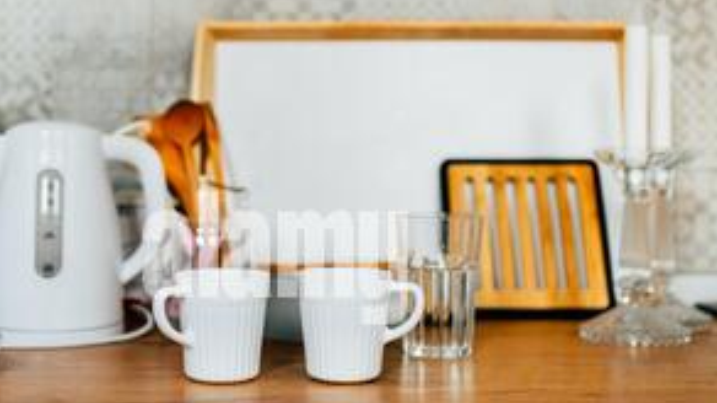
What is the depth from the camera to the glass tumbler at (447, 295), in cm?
74.7
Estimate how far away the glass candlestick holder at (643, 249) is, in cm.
88.4
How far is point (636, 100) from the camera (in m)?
0.892
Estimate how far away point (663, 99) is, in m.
1.022
